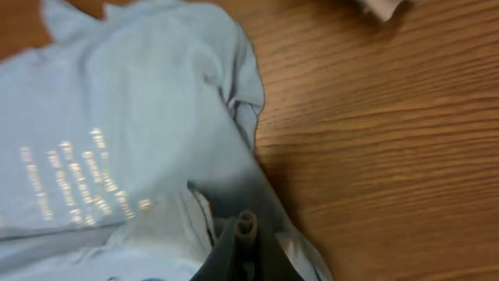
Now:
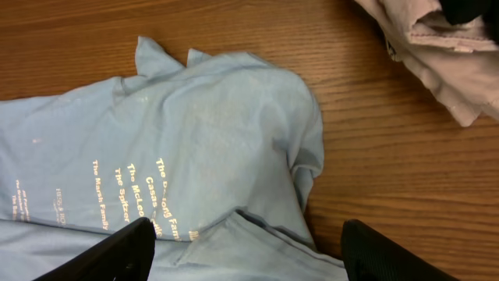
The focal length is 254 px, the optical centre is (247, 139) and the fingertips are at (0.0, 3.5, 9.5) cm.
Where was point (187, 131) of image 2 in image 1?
[116, 89]
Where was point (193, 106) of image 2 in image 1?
[117, 59]
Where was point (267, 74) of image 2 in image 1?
[186, 11]
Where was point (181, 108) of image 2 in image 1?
[104, 65]
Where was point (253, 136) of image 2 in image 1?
[185, 79]
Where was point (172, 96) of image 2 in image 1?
[92, 54]
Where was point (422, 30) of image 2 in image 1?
out of view
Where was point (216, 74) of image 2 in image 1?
[134, 21]
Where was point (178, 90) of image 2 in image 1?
[97, 46]
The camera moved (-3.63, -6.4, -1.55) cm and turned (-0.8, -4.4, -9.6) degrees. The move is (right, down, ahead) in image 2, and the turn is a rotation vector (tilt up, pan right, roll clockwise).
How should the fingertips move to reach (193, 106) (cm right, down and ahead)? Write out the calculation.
Match in image 1: (117, 59)
Lens distortion: small
Corrected for the turn = (117, 59) rotated by (0.8, 4.4, 9.6) degrees = (155, 39)
Parallax in y = 39 - 106 = -67 px
Pixels from centre = 39 - 139 = -100 px
Depth = (focal length * move down - pixels from centre * move ahead) / parallax = (254 * (-6.4) - (-100) * (-1.55)) / (-67) = (-1625.6 - 155) / (-67) = -1780.6 / (-67) = 26.6 cm
Right of the camera = (x - centre x) * depth / focal length = (193 - 247) * 26.6 / 254 = -5.7 cm
Down from the camera = (y - centre y) * depth / focal length = (106 - 139) * 26.6 / 254 = -3.5 cm
From the fingertips = (right, down, depth) - fingertips = (-5.7, -3.5, 26.6) - (0.0, 3.5, 9.5) = (-5.7, -7.0, 17.1) cm
Between the fingers? no
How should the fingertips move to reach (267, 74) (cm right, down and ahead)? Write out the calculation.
Match in image 1: (186, 11)
Lens distortion: small
Corrected for the turn = (186, 11) rotated by (0.8, 4.4, 9.6) degrees = (228, 1)
Parallax in y = 1 - 74 = -73 px
Pixels from centre = 1 - 139 = -138 px
Depth = (focal length * move down - pixels from centre * move ahead) / parallax = (254 * (-6.4) - (-138) * (-1.55)) / (-73) = (-1625.6 - 213.9) / (-73) = -1839.5 / (-73) = 25.2 cm
Right of the camera = (x - centre x) * depth / focal length = (267 - 247) * 25.2 / 254 = 2.0 cm
Down from the camera = (y - centre y) * depth / focal length = (74 - 139) * 25.2 / 254 = -6.4 cm
From the fingertips = (right, down, depth) - fingertips = (2.0, -6.4, 25.2) - (0.0, 3.5, 9.5) = (2.0, -9.9, 15.7) cm
Between the fingers? no
